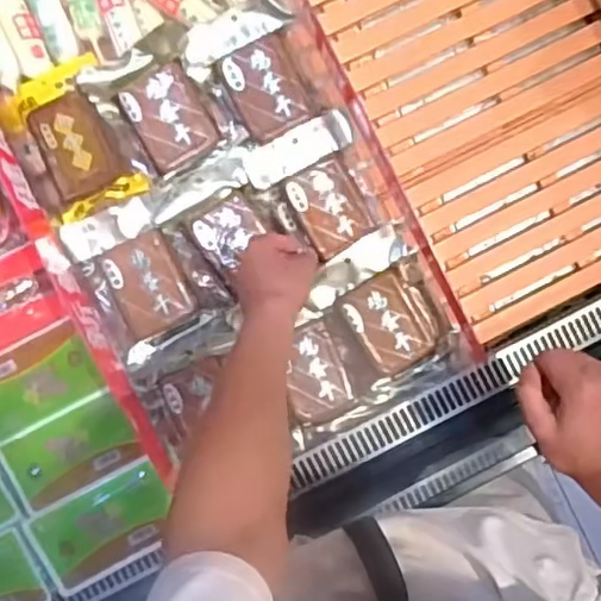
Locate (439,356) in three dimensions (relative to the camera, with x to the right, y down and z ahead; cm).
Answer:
(15.9, 6.5, 77.4)

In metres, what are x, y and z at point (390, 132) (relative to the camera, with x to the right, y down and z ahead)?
(0.113, -0.196, 0.861)

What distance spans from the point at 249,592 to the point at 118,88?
0.599 meters

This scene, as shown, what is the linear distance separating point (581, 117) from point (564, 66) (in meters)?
0.065

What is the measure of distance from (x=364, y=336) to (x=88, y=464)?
322 mm

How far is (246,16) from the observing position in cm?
79.7

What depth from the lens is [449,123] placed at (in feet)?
2.841

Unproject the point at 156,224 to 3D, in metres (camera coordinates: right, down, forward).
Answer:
(-0.149, -0.077, 0.785)

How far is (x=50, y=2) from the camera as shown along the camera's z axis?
0.829 metres

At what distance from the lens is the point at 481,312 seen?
2.783 feet

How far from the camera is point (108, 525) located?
71.3 centimetres

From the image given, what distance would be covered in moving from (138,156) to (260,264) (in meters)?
0.223

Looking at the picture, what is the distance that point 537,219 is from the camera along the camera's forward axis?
862 mm

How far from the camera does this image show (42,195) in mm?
823

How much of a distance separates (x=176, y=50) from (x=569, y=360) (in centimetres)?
52.3

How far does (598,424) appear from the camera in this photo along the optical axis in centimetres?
54.5

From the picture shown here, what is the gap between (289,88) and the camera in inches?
31.19
